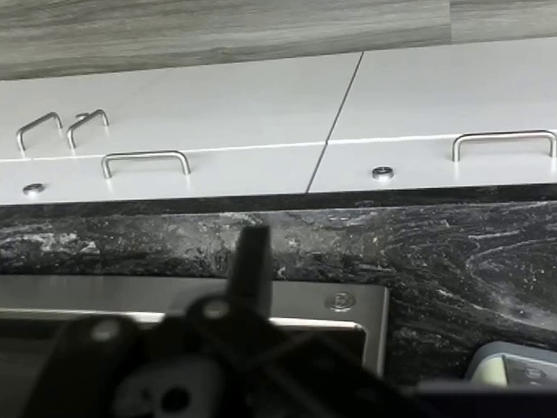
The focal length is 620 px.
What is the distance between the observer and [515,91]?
0.88 metres

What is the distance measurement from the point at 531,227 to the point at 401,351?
0.19 m

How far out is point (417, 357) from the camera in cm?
64.0

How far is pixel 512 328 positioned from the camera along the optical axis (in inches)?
23.94

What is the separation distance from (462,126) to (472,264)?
0.25 meters

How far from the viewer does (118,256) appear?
26.69 inches

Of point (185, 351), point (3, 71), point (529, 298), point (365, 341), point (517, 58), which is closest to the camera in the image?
point (185, 351)

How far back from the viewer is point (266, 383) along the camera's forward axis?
0.09m

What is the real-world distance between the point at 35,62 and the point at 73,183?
1.00m

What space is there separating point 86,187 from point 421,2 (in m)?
0.91

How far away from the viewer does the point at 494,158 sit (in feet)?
2.17

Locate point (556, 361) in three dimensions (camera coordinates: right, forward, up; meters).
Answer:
(0.274, 0.598, -0.150)

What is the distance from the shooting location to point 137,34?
60.28 inches

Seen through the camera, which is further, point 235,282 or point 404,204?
point 404,204

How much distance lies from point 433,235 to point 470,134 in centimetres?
16.3

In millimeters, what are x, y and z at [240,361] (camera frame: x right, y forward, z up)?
(-6, 100, -24)

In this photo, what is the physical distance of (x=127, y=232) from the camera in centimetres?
66.1

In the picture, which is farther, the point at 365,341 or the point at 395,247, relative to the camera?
the point at 395,247

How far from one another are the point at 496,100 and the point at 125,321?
83.0 cm

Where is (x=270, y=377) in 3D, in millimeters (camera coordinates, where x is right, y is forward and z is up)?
(-1, 92, -25)

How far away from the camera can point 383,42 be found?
1398 mm

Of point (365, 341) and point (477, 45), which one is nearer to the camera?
point (365, 341)

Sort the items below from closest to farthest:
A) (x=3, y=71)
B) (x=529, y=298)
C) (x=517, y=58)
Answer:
(x=529, y=298)
(x=517, y=58)
(x=3, y=71)
